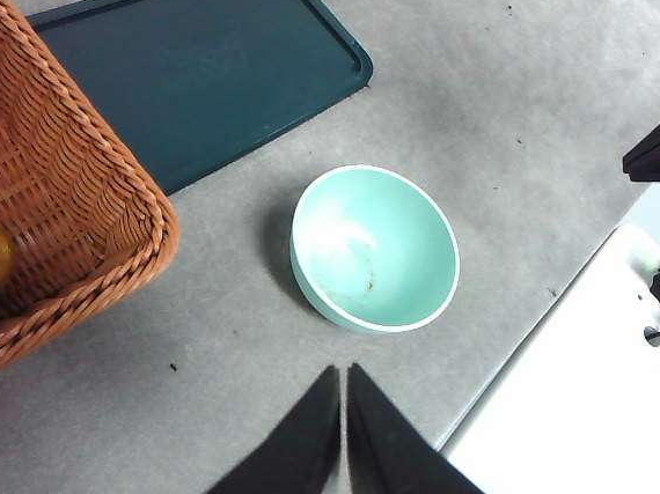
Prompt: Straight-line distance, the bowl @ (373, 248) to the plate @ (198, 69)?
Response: They're about 7.7 inches apart.

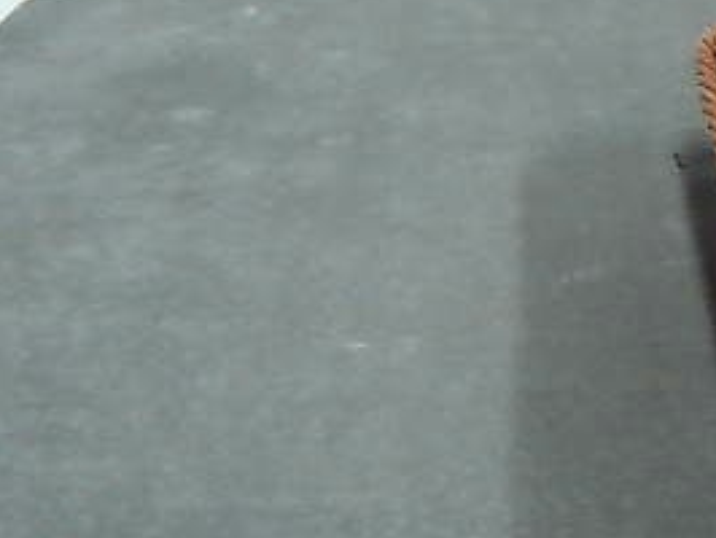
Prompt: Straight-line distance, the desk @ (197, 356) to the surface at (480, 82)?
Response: They're about 9.1 inches apart.

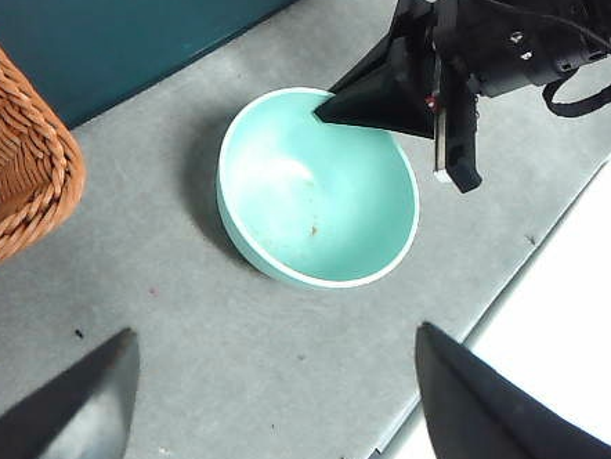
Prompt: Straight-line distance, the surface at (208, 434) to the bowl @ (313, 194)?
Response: They're about 6.3 inches apart.

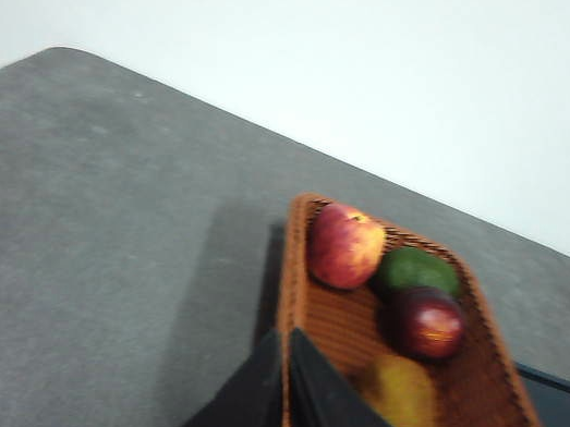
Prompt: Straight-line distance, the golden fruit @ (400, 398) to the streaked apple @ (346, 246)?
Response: They're about 5.8 inches apart.

